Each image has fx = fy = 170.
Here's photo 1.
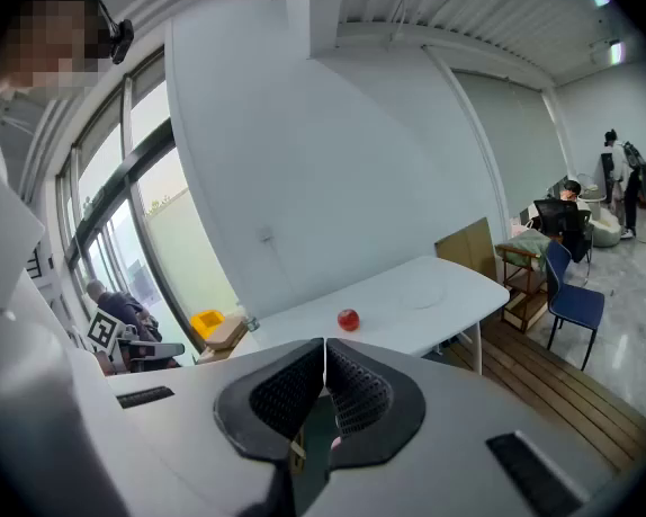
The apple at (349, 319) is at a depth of 57.0 cm.
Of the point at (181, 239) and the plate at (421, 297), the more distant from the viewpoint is the point at (181, 239).
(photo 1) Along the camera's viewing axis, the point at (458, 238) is 106.2 cm out.
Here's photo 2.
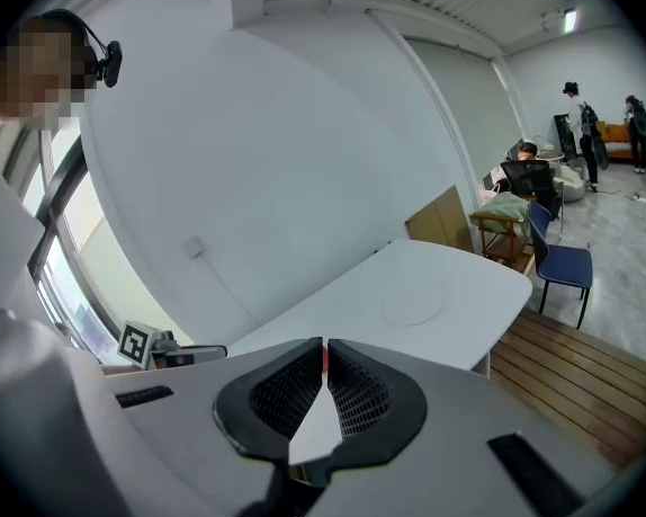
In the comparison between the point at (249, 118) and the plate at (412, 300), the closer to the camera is the plate at (412, 300).
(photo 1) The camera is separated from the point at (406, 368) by 6.5 cm.
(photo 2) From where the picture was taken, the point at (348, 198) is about 84.2 cm away.
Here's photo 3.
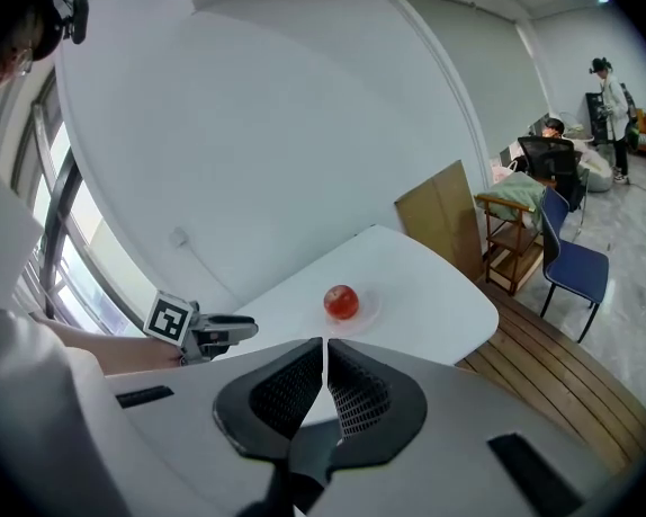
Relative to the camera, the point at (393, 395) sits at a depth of 4.9 cm.
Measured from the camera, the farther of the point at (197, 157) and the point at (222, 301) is the point at (222, 301).
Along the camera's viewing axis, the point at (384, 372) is 6.5 cm out.
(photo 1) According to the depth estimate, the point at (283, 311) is 105.3 cm from the camera.
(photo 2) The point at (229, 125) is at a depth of 62.0 cm.
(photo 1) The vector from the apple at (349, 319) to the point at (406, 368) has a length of 53.2 cm.
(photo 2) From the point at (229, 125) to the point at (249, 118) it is 10.2 cm.
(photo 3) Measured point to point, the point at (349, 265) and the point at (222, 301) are 76.1 cm apart.
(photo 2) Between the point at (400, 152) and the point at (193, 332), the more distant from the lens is the point at (400, 152).
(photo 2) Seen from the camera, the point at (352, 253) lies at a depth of 90.5 cm.
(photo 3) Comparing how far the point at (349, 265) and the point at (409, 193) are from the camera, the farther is the point at (409, 193).
